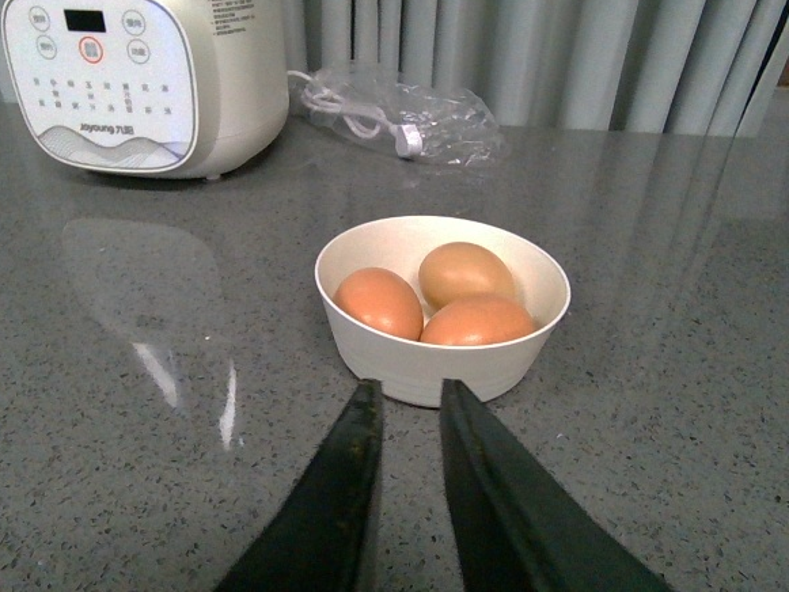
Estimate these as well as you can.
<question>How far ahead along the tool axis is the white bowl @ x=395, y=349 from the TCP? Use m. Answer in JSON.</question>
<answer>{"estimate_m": 0.095}</answer>
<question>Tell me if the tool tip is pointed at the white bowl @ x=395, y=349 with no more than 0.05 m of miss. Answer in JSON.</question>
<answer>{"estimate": false}</answer>
